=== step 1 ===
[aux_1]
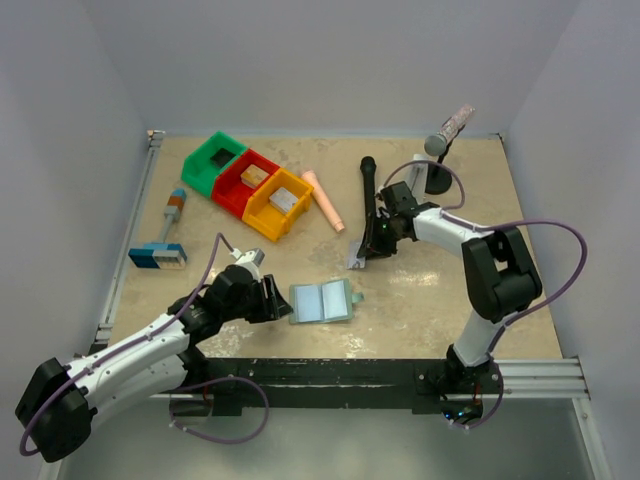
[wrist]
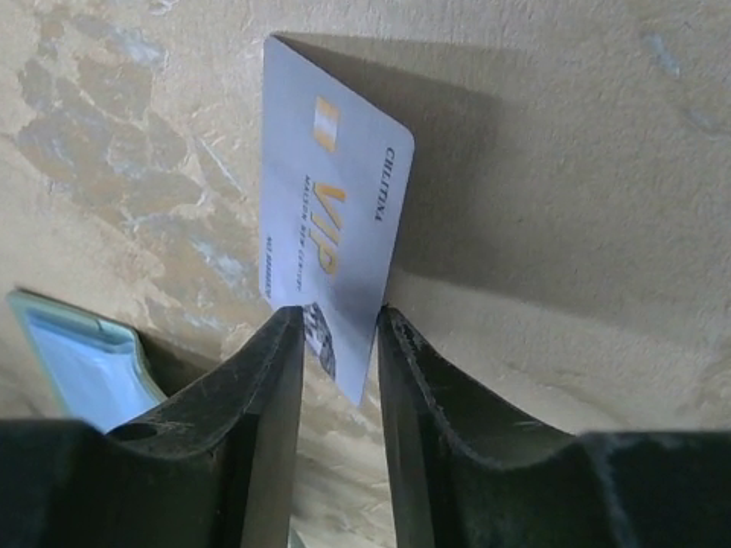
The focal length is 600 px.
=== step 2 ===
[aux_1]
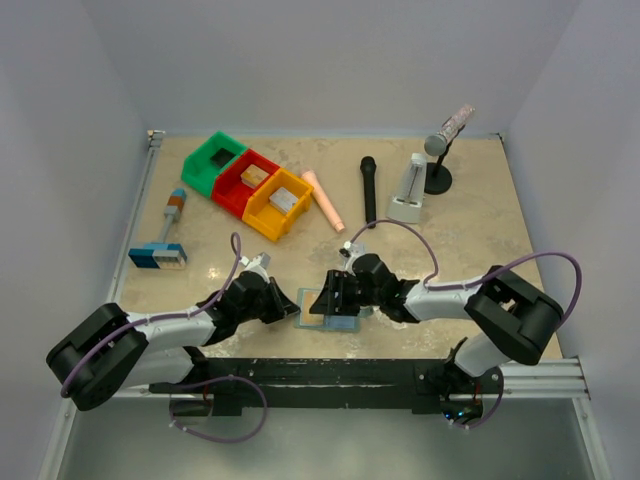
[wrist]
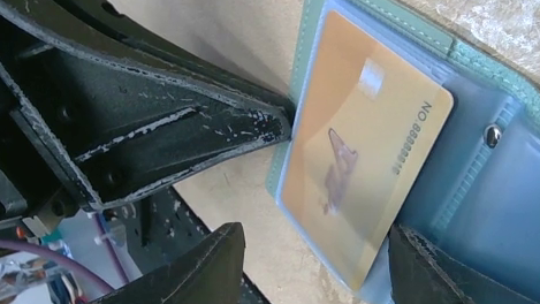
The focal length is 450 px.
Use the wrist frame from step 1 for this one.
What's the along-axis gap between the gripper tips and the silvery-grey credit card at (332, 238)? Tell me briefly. Approximately 14 mm.
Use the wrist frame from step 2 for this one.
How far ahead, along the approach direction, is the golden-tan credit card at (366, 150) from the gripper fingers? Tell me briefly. Approx. 19 mm.
